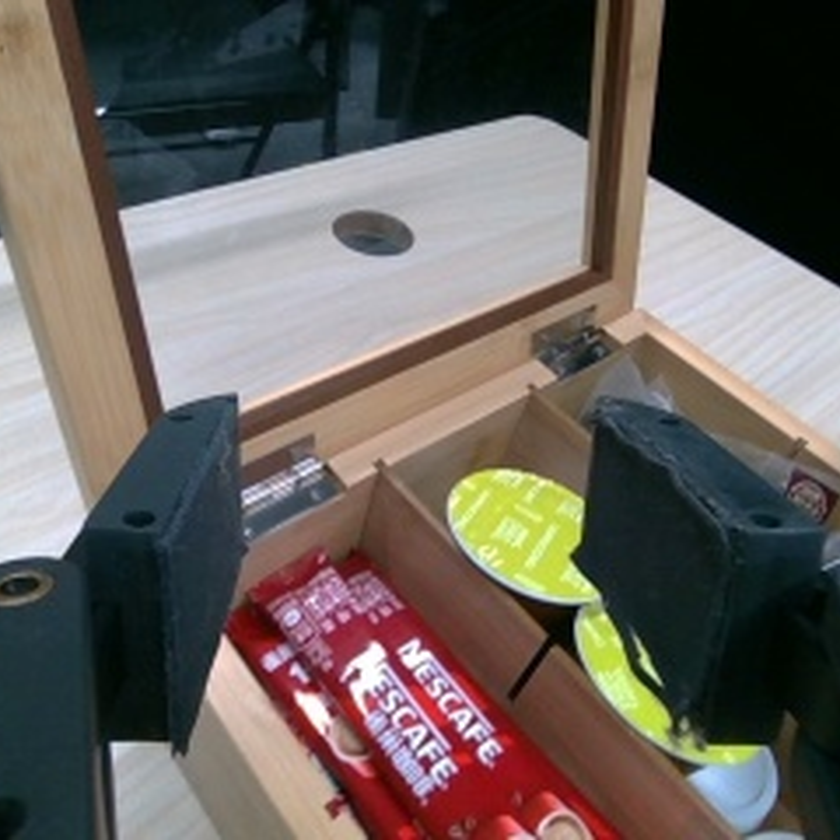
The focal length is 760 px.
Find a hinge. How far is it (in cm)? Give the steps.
Location: (295, 481)
Endpoints: (265, 456), (296, 515)
Apparent size = √((296 − 265)² + (515 − 456)²) = 67 px
Actual size ≈ 1.9 cm
Depth = focal length × actual size / apparent size = 760 × 1.9 / 67 = 21.6 cm
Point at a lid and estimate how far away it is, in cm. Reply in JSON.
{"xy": [201, 295], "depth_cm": 19.7}
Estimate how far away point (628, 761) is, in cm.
18.3
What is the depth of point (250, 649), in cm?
21.4
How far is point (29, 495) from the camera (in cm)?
29.2
